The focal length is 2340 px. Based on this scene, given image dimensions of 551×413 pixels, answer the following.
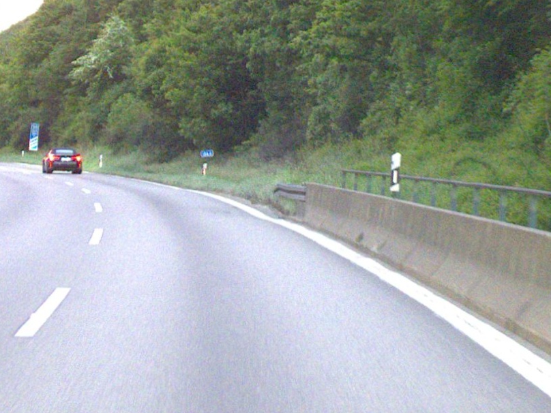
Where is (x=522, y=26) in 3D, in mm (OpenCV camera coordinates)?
(7099, -5167, 67227)

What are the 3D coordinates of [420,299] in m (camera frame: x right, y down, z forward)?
(1.44, 0.91, 23.19)

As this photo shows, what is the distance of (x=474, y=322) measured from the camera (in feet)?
65.2

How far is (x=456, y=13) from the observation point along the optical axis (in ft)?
238

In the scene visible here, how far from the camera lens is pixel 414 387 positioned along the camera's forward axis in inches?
584

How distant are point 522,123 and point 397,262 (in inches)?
1451

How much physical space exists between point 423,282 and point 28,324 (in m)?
7.34

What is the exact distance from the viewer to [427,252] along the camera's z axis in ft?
96.4

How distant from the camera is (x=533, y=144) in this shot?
54867 millimetres

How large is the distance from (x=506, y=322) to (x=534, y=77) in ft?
130

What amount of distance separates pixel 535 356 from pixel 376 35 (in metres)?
62.3

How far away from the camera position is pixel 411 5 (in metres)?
73.0

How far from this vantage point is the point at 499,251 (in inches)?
928

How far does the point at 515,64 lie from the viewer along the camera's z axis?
69083 mm

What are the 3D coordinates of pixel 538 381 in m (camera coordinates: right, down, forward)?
(1.72, 1.14, 15.27)

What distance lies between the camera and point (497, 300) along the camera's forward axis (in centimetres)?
2200
